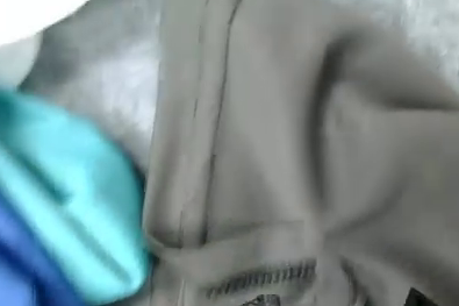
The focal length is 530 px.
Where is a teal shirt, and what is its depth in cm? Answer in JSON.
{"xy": [62, 201], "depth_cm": 13.4}
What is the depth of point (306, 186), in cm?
14.1
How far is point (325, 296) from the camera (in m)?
0.153
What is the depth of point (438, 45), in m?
0.142
